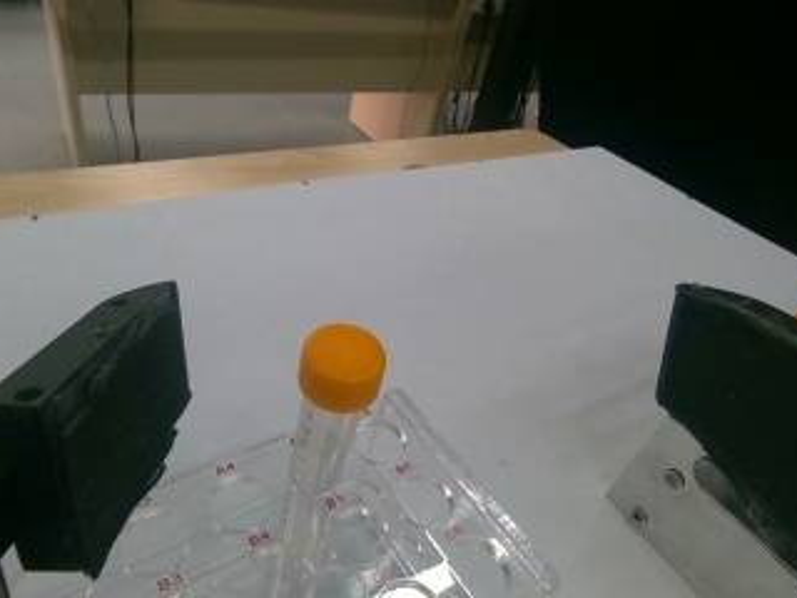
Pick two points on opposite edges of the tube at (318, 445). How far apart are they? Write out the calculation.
True size ≈ 6.4 cm
Edges: (289, 550), (353, 325)
Apparent size = √((353 − 289)² + (550 − 325)²) = 234 px
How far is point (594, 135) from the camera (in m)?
1.375
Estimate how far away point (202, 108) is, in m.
2.262
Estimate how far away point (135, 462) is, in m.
0.080
